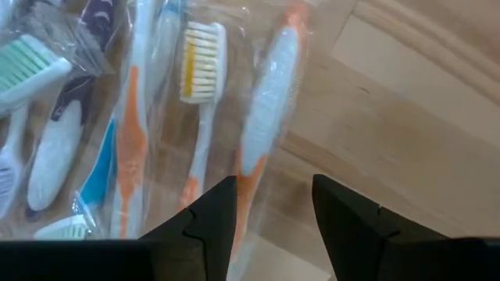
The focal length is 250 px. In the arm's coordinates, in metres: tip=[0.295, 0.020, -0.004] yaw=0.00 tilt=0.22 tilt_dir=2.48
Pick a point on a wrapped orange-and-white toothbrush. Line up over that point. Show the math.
Wrapped orange-and-white toothbrush: at (262, 128)
Where the gripper would land: (280, 177)
Offset right in the image ≈ -0.008 m
Offset up in the image ≈ 0.024 m
Image right, in the arm's axes = (cos(yaw), sin(yaw)) = (cos(0.00), sin(0.00)) = (1.000, 0.000)
Image up, in the arm's axes = (-sin(yaw), cos(yaw)) = (0.000, 1.000)
Move = offset right × image right + offset up × image up = -0.008 × (1.000, 0.000) + 0.024 × (0.000, 1.000) = (-0.008, 0.024) m
Target = tip + move = (0.295, 0.020) + (-0.008, 0.024) = (0.287, 0.044) m
Length of the move = √((-0.008)² + 0.024²) = 0.025 m
Lined up already (within 0.02 m)? 0.025 ≥ 0.02, so no
